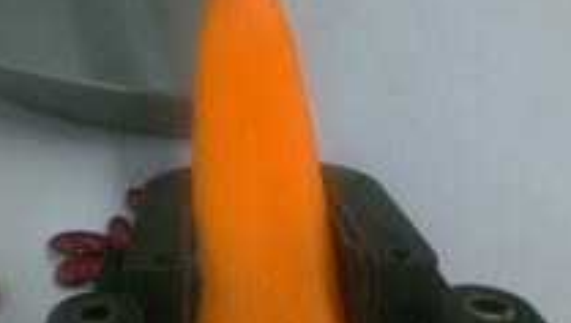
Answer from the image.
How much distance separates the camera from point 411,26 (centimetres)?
about 27.1 cm
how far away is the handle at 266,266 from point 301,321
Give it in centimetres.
about 0.9 cm
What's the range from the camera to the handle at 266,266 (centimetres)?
about 8.3 cm
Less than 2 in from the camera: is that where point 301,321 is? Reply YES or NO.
NO
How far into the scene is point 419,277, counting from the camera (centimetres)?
about 7.6 cm
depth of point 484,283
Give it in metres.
about 0.181 m
